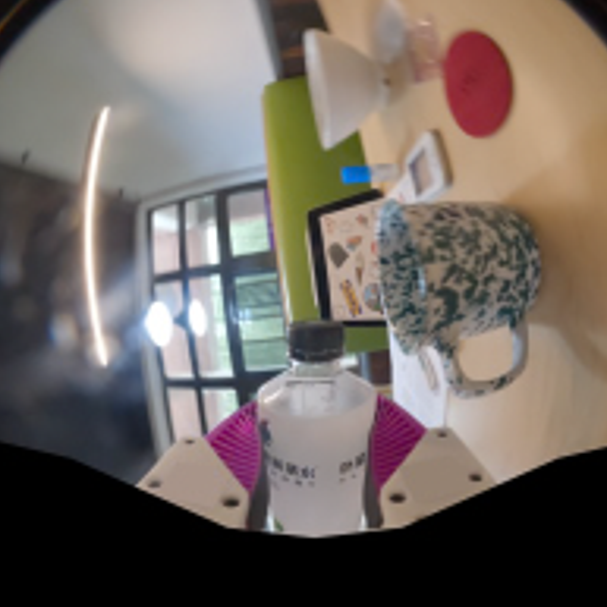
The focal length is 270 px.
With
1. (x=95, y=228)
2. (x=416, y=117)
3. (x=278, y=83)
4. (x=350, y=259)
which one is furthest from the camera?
(x=95, y=228)

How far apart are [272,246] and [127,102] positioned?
2.228 metres

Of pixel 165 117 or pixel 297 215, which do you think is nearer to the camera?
pixel 297 215

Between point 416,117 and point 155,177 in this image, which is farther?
point 155,177

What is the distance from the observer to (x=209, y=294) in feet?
10.304

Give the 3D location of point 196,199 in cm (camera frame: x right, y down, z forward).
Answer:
(-136.9, -129.0, 311.6)

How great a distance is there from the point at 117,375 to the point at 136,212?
2084 millimetres

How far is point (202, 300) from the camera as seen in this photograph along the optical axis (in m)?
3.146

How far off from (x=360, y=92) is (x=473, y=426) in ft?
1.330

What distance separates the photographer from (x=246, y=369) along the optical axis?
3.103m

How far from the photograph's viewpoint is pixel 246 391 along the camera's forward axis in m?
3.097

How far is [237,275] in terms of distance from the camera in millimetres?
3101

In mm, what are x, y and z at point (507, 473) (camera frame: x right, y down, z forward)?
(152, 134, 129)

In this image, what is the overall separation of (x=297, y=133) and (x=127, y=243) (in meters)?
2.857

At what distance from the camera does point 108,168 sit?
183.7 centimetres

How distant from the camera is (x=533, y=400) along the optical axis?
11.7 cm

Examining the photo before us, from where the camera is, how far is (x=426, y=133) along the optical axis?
0.702 ft

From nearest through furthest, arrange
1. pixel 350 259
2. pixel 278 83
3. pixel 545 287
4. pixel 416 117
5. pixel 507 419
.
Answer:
pixel 545 287 < pixel 507 419 < pixel 416 117 < pixel 350 259 < pixel 278 83

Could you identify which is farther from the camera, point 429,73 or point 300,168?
point 300,168

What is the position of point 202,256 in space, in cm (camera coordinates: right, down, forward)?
(-121.8, -55.4, 312.7)

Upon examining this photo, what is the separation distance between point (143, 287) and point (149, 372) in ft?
3.532

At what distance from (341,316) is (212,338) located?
2841mm

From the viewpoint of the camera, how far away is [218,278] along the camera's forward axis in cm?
312.8
